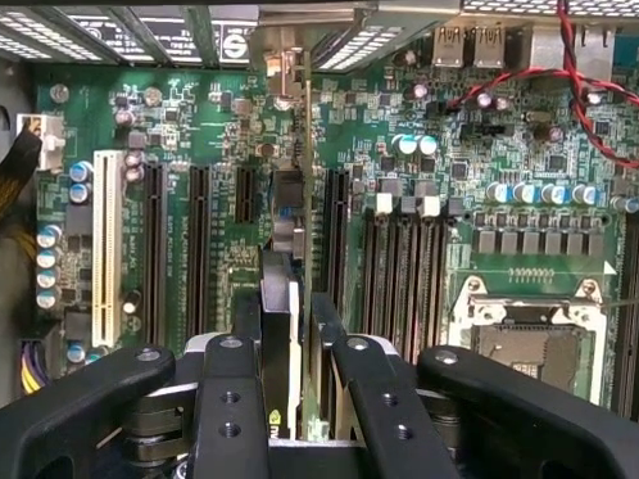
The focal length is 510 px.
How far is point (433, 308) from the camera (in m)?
0.231
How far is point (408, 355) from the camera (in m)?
0.234
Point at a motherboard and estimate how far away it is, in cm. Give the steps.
Location: (468, 227)
Edge pixels: (37, 196), (627, 234)
Apparent size = sqrt((627 - 37)^2 + (234 - 196)^2) = 591 px
True size: about 27.6 cm
Depth = focal length * true size / apparent size = 510 * 27.6 / 591 = 23.8 cm
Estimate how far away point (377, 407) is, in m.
0.084
